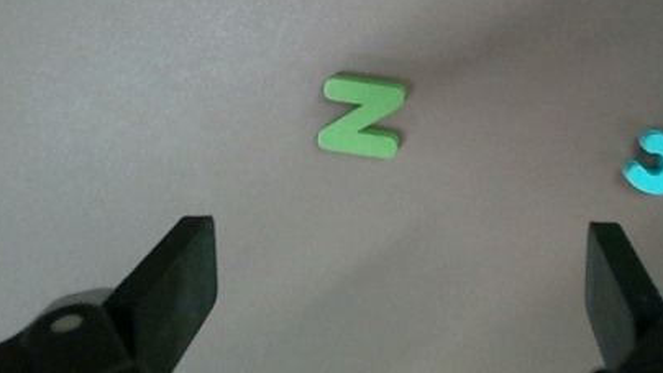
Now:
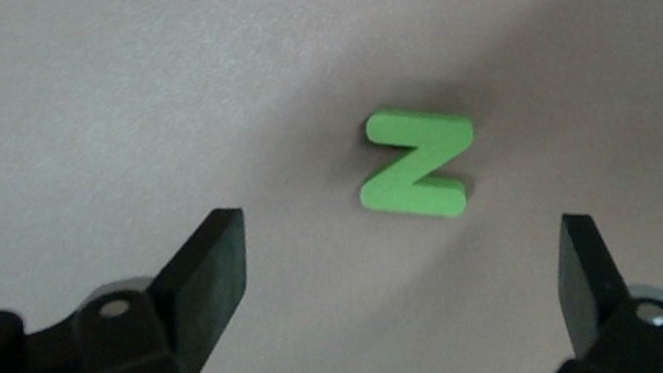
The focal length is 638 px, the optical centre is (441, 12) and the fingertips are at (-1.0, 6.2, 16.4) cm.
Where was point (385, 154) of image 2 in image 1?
[338, 108]
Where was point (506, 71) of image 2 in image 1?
[433, 50]
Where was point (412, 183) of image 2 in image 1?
[357, 131]
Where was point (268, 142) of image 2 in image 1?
[250, 96]
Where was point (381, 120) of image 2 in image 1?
[336, 83]
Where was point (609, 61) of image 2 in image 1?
[512, 47]
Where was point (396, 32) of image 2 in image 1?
[350, 17]
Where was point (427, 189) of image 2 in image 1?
[368, 137]
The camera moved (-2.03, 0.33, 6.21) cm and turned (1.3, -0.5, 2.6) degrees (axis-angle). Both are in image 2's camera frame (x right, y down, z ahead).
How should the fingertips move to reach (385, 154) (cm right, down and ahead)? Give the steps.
In image 1: (338, 108)
Lens distortion: small
With the camera's turn undone = (338, 108) rotated by (-1.3, 0.5, -2.6) degrees = (348, 127)
Parallax in x = 348 - 385 = -37 px
Pixels from centre = 348 - 441 = -93 px
Depth = (focal length * move right - pixels from centre * move ahead) / parallax = (638 * (-2.03) - (-93) * 6.21) / (-37) = (-1295.14 - (-577.53)) / (-37) = -717.61 / (-37) = 19.4 cm
Right of the camera = (x - centre x) * depth / focal length = (385 - 441) * 19.4 / 638 = -1.7 cm
Down from the camera = (y - centre y) * depth / focal length = (154 - 12) * 19.4 / 638 = 4.3 cm
From the fingertips = (right, down, depth) - fingertips = (-1.7, 4.3, 19.4) - (-1.0, 6.2, 16.4) = (-0.7, -1.9, 3.0) cm
Would closing now pinch that exact spot? no
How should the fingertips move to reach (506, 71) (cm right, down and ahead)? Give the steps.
In image 1: (433, 50)
Lens distortion: small
With the camera's turn undone = (433, 50) rotated by (-1.3, 0.5, -2.6) degrees = (441, 65)
Parallax in x = 441 - 506 = -65 px
Pixels from centre = 441 - 441 = 0 px
Depth = (focal length * move right - pixels from centre * move ahead) / parallax = (638 * (-2.03) - 0 * 6.21) / (-65) = (-1295.14 - 0) / (-65) = -1295.14 / (-65) = 19.9 cm
Right of the camera = (x - centre x) * depth / focal length = (506 - 441) * 19.9 / 638 = 2.0 cm
Down from the camera = (y - centre y) * depth / focal length = (71 - 12) * 19.9 / 638 = 1.8 cm
From the fingertips = (right, down, depth) - fingertips = (2.0, 1.8, 19.9) - (-1.0, 6.2, 16.4) = (3.0, -4.4, 3.5) cm
Would closing now pinch that exact spot? no
